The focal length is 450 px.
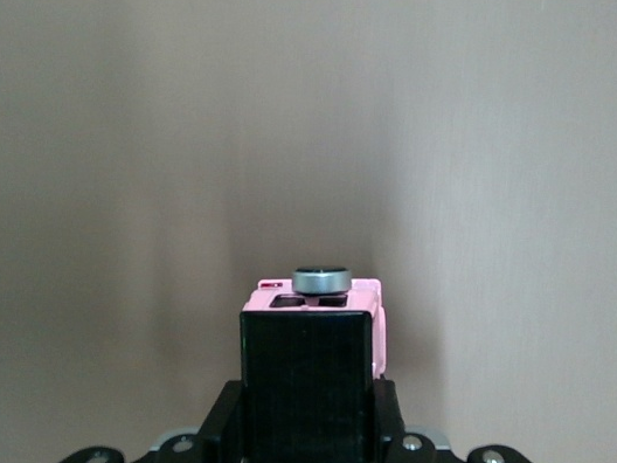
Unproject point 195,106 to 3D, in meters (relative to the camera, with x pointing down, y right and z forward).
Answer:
(-0.051, -0.046, 0.188)

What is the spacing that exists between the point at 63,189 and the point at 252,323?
0.119 m

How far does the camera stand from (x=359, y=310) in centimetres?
13.2

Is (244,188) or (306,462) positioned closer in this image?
(306,462)

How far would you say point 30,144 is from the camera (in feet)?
0.662

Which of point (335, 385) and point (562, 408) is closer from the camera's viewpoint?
point (335, 385)

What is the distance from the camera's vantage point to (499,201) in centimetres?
17.1

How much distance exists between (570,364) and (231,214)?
0.484 ft

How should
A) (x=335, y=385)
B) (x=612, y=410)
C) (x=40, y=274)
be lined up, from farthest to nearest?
1. (x=40, y=274)
2. (x=612, y=410)
3. (x=335, y=385)

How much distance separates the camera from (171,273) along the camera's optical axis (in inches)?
7.66

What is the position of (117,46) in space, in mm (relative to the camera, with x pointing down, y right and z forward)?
(-78, -80, 194)

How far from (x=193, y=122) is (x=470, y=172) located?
0.371 ft

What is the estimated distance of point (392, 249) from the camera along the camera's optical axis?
176 millimetres

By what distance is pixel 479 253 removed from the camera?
0.569ft

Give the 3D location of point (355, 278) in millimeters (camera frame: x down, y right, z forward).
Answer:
(19, 19, 180)

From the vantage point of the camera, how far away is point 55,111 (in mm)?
200

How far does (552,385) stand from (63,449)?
20.7 cm

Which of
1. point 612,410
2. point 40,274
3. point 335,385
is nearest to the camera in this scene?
point 335,385

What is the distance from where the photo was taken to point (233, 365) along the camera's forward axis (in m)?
0.190

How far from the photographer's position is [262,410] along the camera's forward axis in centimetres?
13.7

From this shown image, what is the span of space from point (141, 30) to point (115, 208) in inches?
2.96

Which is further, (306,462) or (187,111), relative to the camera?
(187,111)
